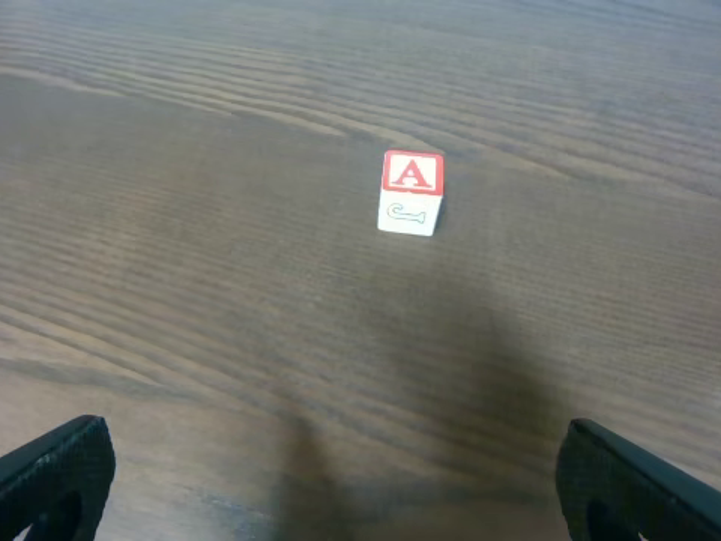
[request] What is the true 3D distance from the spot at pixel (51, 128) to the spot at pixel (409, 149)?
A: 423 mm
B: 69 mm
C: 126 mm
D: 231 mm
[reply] D
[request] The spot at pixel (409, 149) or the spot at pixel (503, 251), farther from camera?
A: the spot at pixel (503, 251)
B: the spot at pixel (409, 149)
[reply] B
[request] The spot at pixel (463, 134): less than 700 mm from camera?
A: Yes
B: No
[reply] A
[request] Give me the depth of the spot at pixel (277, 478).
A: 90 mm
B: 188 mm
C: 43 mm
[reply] B
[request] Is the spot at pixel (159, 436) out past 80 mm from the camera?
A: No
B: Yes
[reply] B
